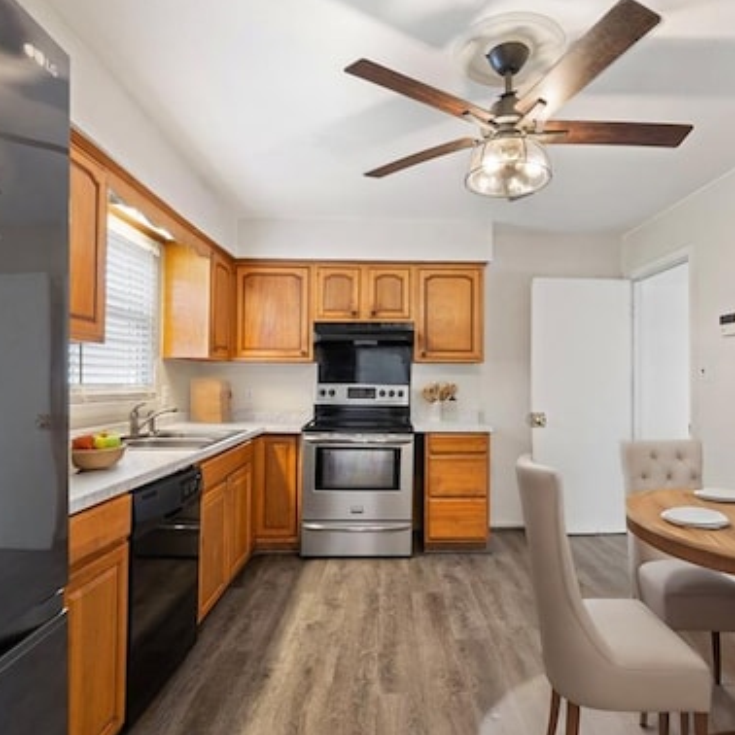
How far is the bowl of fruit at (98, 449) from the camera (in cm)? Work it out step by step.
Endpoints: (70, 451), (124, 451)
Actual size ≈ 20.0 cm
Size in pixels = 124 - 70 = 54 px
Focal length ≈ 530 px
Distance from the camera = focal length · actual size / size in pixels = 530 · 20.0 / 54 = 196.3 cm
